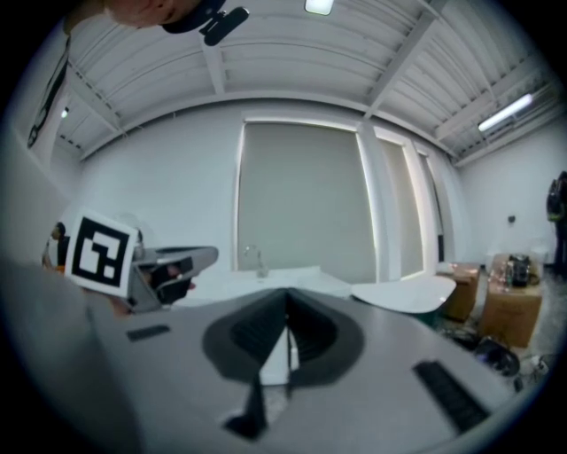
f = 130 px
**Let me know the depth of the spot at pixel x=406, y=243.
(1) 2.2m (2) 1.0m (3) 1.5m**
(3)

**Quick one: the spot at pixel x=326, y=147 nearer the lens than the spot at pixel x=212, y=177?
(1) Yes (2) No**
(2)

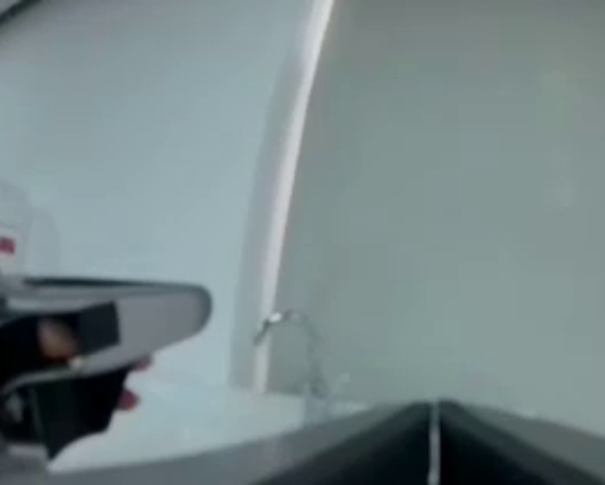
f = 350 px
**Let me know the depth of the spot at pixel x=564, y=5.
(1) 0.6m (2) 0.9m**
(2)

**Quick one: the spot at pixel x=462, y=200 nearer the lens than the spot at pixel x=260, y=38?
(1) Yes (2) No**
(1)

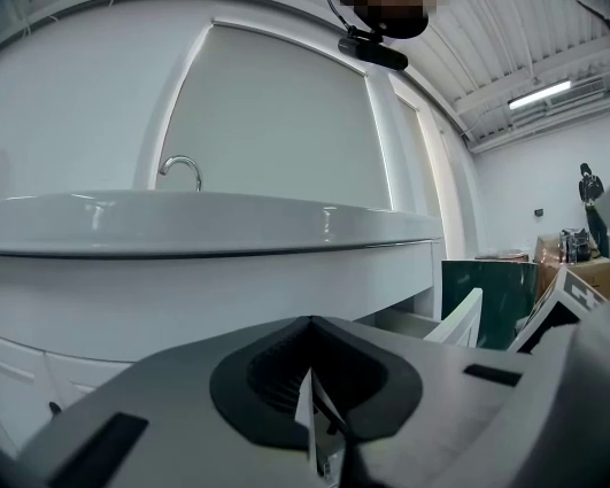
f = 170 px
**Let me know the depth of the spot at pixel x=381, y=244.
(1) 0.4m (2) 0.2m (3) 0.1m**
(2)

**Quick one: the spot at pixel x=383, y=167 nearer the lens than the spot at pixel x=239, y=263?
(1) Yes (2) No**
(2)

